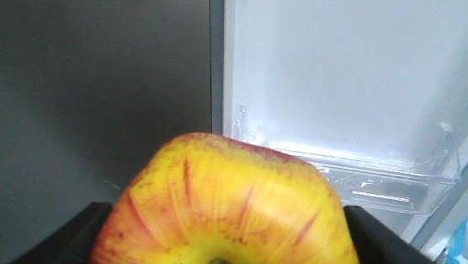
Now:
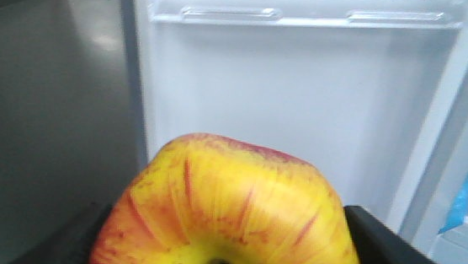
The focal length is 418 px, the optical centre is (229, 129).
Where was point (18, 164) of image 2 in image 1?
[77, 57]
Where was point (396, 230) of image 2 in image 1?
[465, 150]
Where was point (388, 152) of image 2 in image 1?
out of view
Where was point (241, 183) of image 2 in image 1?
moved
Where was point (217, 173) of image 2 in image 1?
moved
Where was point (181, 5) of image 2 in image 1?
out of view
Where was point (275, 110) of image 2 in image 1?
[359, 3]
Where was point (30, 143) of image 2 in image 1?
[89, 39]
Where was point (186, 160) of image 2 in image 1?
moved
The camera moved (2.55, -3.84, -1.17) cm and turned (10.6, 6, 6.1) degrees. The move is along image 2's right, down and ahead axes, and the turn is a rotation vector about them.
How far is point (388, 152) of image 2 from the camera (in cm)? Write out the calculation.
Same point in image 1: out of view, so can't triangulate
Estimated depth ~ 54.7 cm
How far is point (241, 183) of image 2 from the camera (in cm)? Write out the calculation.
Same point in image 1: it moved, so can't triangulate
Estimated depth ~ 9.2 cm
